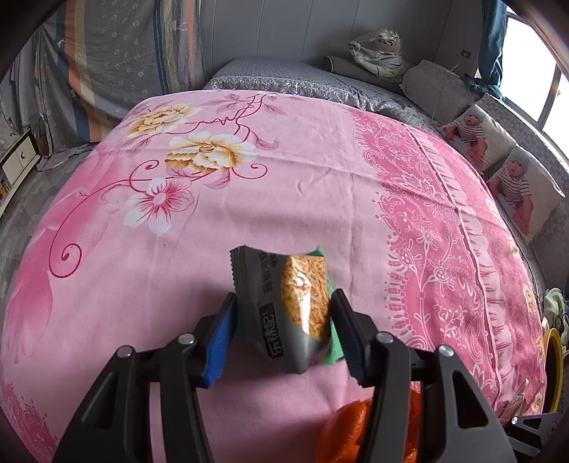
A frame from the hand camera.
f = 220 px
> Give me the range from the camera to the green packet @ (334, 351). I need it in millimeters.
Approximately 110 millimeters
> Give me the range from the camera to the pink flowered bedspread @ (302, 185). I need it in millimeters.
Approximately 193 millimeters
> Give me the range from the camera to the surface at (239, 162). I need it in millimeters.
Approximately 200 millimeters
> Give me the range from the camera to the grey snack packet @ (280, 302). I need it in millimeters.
Approximately 88 millimeters
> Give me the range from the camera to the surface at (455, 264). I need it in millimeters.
Approximately 170 millimeters
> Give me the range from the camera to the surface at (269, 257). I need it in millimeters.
Approximately 98 millimeters
